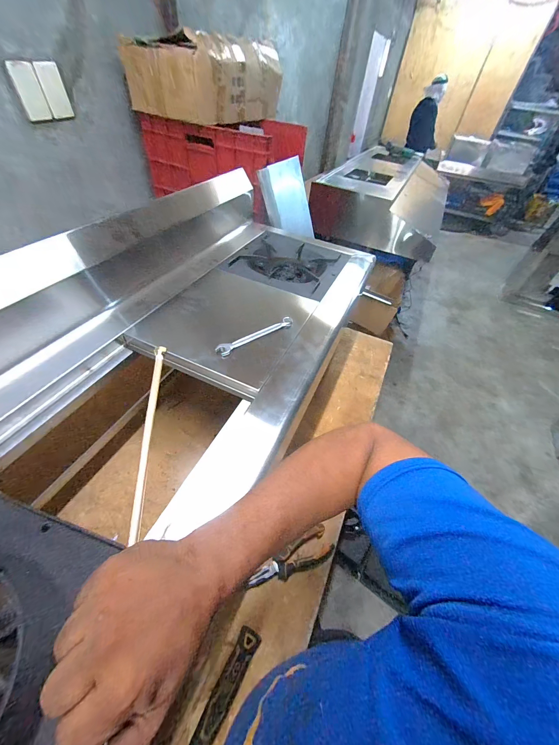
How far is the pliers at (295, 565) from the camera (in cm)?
55.2
